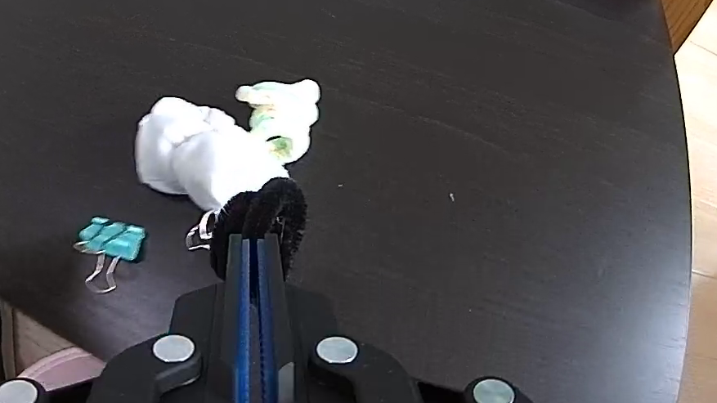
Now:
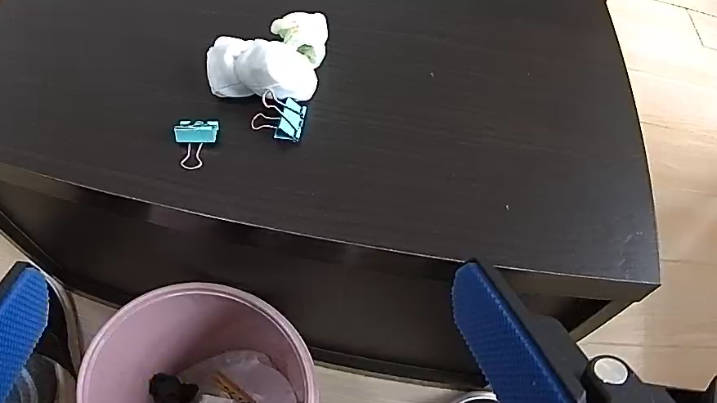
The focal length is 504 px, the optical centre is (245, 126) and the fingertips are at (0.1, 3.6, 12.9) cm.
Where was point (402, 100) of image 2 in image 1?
[403, 235]
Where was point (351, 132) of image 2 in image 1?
[322, 281]
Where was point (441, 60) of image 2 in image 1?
[468, 171]
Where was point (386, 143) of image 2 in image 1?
[367, 303]
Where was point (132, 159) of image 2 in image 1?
[26, 256]
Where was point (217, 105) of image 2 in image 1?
[148, 197]
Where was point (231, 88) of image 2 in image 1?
[165, 185]
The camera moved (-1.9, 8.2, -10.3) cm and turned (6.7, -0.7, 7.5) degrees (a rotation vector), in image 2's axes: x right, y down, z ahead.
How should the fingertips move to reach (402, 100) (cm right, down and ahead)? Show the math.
In image 1: (403, 235)
Lens distortion: small
Without the rotation = (403, 235) rotated by (-6.7, 0.7, -7.5) degrees = (432, 276)
Parallax in y = 276 − 100 = 176 px
Pixels from centre = 276 − 126 = 150 px
Depth = (focal length × move down − pixels from centre × move ahead) ÷ parallax = (504 × 8.2 − 150 × (-10.3)) ÷ 176 = (4132.8 − (-1545)) ÷ 176 = 5677.8 ÷ 176 = 32.3 cm
Right of the camera ≈ 10.4 cm
Down from the camera ≈ -1.7 cm
Offset = (right, down, depth) − fingertips = (10.4, -1.7, 32.3) − (0.1, 3.6, 12.9) = (10.3, -5.3, 19.4) cm
Would the fingertips close on that exact spot? no
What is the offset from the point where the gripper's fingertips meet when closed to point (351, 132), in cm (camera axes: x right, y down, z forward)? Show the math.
In image 1: (322, 281)
Lens distortion: small
Without the rotation = (322, 281) rotated by (-6.7, 0.7, -7.5) degrees = (356, 336)
Parallax in y = 336 − 132 = 204 px
Pixels from centre = 336 − 126 = 210 px
Depth = (focal length × move down − pixels from centre × move ahead) ÷ parallax = (504 × 8.2 − 210 × (-10.3)) ÷ 204 = (4132.8 − (-2163)) ÷ 204 = 6295.8 ÷ 204 = 30.9 cm
Right of the camera = (x − centre x) × depth ÷ focal length = (351 − 245) × 30.9 ÷ 504 = 6.5 cm
Down from the camera = (y − centre y) × depth ÷ focal length = (132 − 126) × 30.9 ÷ 504 = 0.4 cm
Offset = (right, down, depth) − fingertips = (6.5, 0.4, 30.9) − (0.1, 3.6, 12.9) = (6.4, -3.2, 18.0) cm
Would the fingertips close on that exact spot? no
